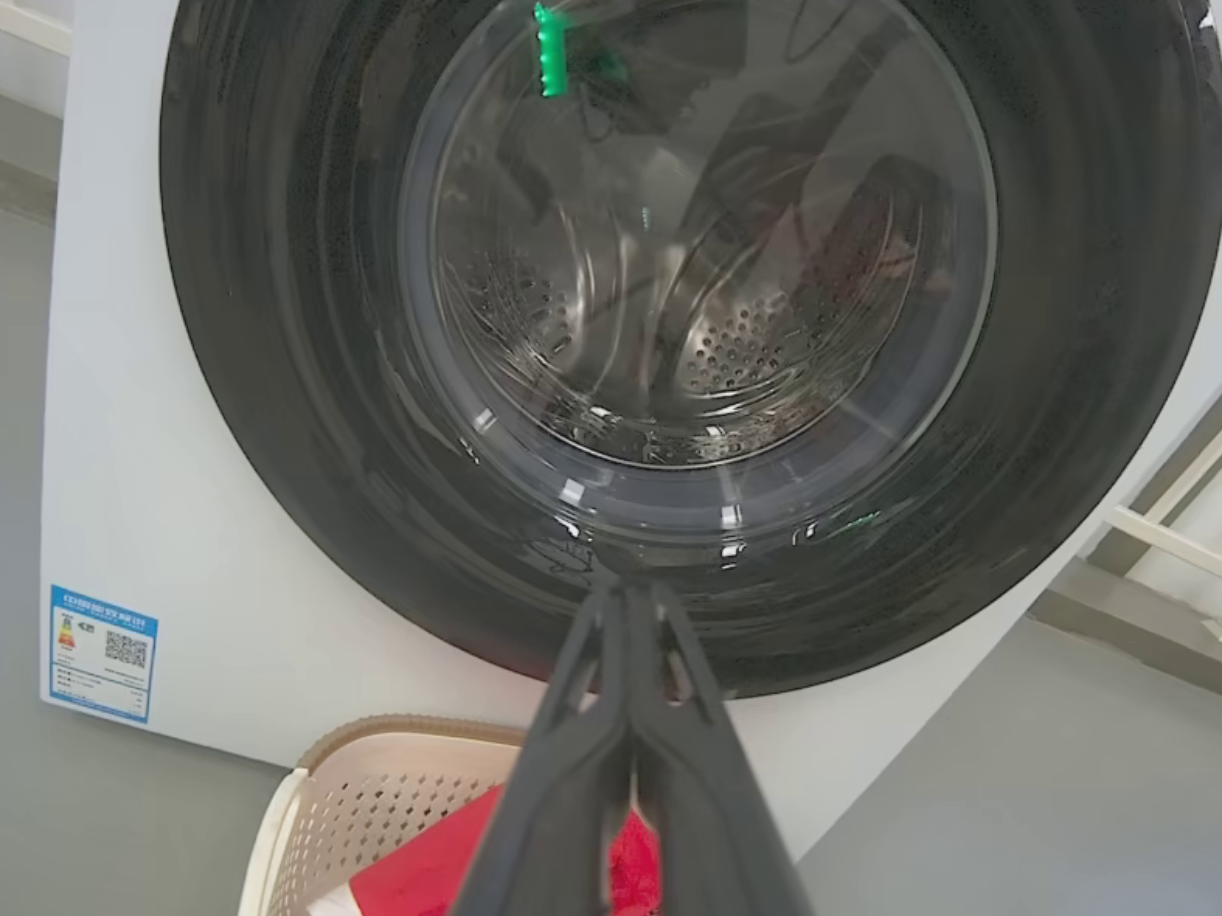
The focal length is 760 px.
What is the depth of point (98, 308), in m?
0.365
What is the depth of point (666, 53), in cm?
33.6
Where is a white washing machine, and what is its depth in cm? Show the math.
Pixel: (719, 260)
Edge pixels: (48, 392), (1216, 392)
Size in the image = 1216 - 48 = 1168 px
True size: about 62.8 cm
Depth = focal length * true size / size in the image = 760 * 62.8 / 1168 = 40.9 cm
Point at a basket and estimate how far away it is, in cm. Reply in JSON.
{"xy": [395, 769], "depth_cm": 47.4}
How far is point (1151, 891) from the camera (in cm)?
86.3
